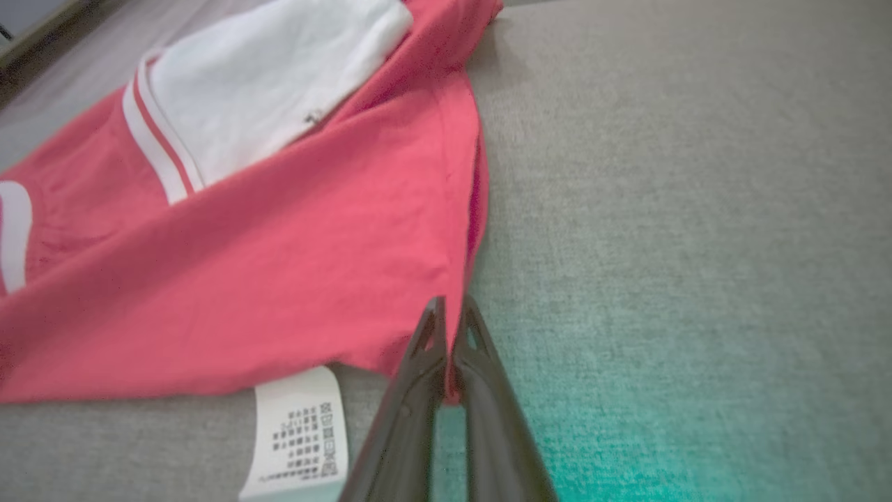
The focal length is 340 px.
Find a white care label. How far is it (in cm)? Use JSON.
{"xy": [300, 425], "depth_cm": 9.6}
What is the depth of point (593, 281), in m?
0.10
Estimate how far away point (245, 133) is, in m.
0.14
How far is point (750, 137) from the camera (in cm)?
12.9
